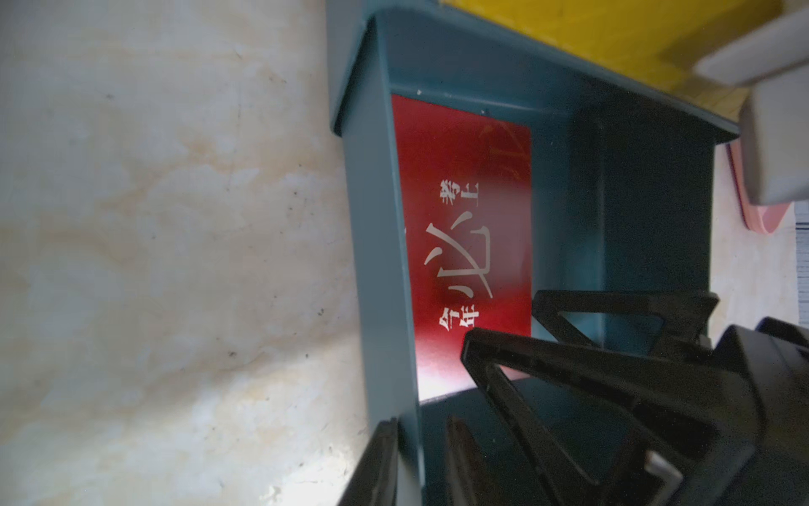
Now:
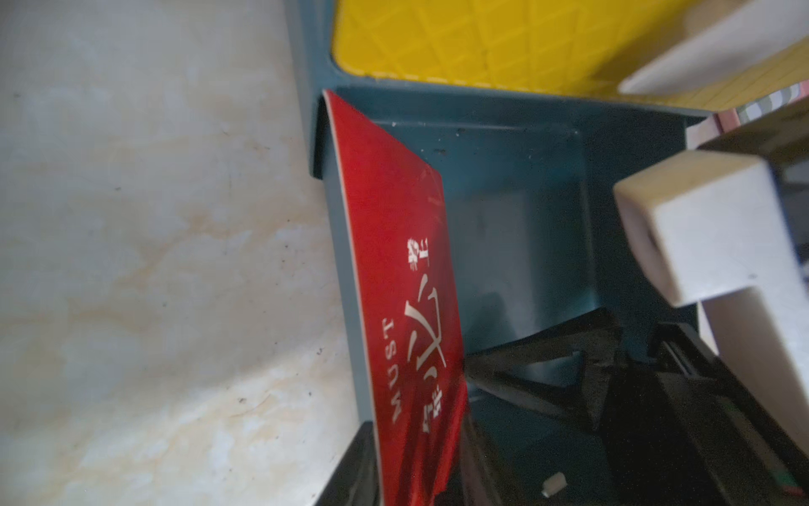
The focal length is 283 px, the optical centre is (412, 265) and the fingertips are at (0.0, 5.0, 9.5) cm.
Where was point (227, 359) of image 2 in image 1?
[220, 307]
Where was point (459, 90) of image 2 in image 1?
[522, 43]
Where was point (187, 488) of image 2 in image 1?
[164, 444]
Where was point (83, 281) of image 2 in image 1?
[61, 196]
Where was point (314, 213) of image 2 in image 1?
[329, 161]
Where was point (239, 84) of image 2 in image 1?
[258, 8]
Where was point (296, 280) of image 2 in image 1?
[302, 232]
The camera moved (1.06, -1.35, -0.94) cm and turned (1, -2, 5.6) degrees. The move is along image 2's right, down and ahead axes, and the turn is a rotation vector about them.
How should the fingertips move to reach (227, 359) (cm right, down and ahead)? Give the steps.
Match in image 1: (220, 307)
Lens distortion: small, but non-square pixels can throw off triangulation
Depth ≈ 12.0 cm
Right of the camera ≈ -7.9 cm
Down from the camera ≈ 3.7 cm
Offset = (right, down, depth) − fingertips = (-7.9, 3.7, 12.0) − (0.0, 5.0, 9.5) = (-7.9, -1.3, 2.5) cm
Between the fingers? no
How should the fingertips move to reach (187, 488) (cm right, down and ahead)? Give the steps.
Match in image 1: (164, 444)
Lens distortion: small, but non-square pixels can throw off triangulation
Depth ≈ 11.4 cm
Right of the camera ≈ -9.1 cm
Down from the camera ≈ 8.4 cm
Offset = (right, down, depth) − fingertips = (-9.1, 8.4, 11.4) − (0.0, 5.0, 9.5) = (-9.1, 3.4, 1.9) cm
Between the fingers? no
